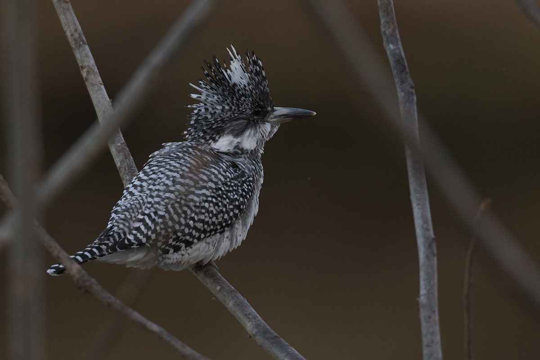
> Edge to edge, how wide is the bird (cm)? Answer in JSON.
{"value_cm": 13.3}
